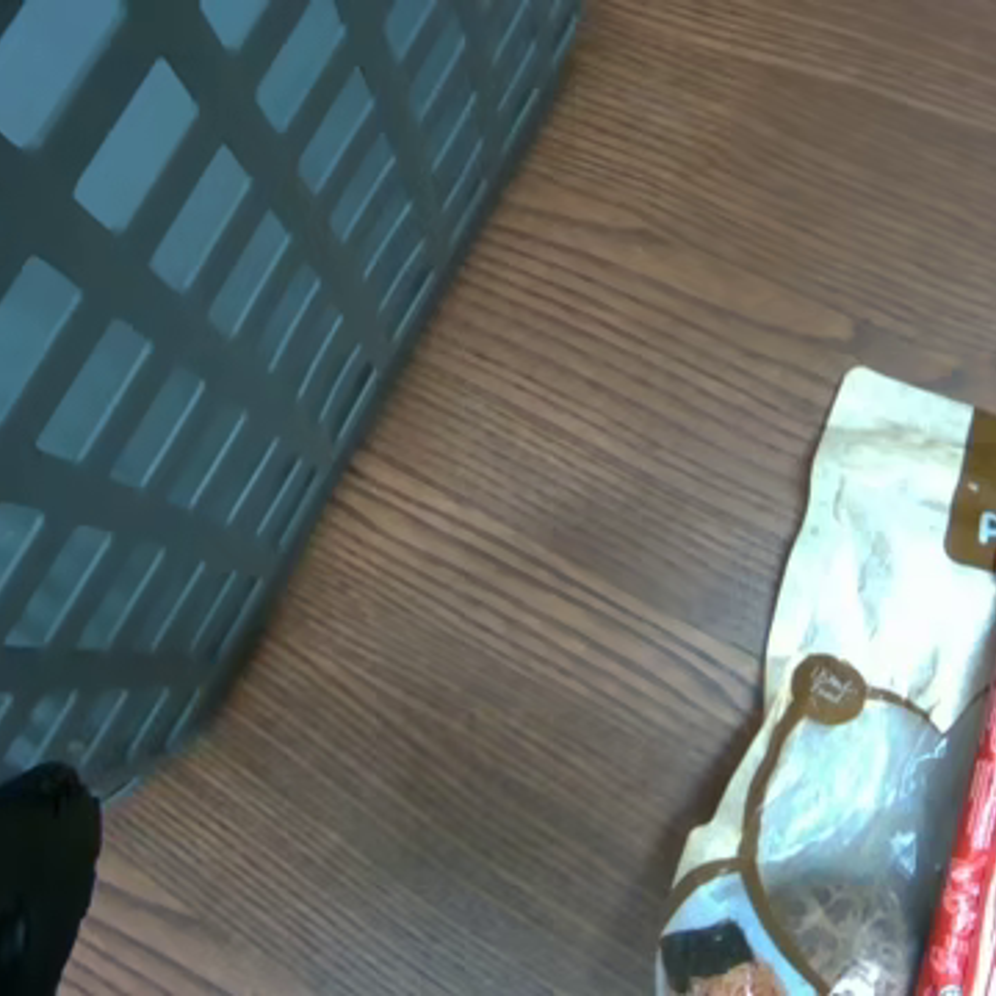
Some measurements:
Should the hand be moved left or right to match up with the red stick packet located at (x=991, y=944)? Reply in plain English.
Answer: Horizontally, the red stick packet located at (x=991, y=944) is offset from the gripper to the right.
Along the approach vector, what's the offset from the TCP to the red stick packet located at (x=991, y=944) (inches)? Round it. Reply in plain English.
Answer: To be level with the red stick packet located at (x=991, y=944), the gripper must still advance 3 inches.
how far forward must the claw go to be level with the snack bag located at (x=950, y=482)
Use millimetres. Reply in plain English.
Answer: Moving straight along its axis, the tool tip reaches the level of the snack bag located at (x=950, y=482) after 194 millimetres.
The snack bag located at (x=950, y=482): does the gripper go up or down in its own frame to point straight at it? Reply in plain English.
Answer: In the gripper's own frame, pointing straight at the snack bag located at (x=950, y=482) requires the gripper to move down.
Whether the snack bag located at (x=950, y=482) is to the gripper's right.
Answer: Yep.
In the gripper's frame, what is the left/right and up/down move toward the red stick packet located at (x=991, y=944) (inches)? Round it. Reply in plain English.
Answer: To line the gripper up with the red stick packet located at (x=991, y=944) in its own frame, it should move 5 inches to the right and 5 inches down.
